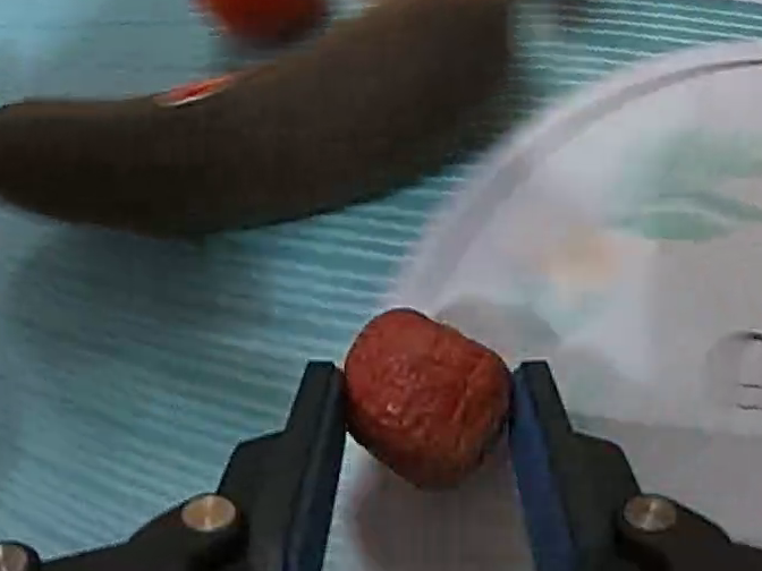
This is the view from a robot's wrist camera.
(1) How about the wrinkled red fruit at (425, 394), does it exceed 4.6 cm across? Yes or no?
Solution: No.
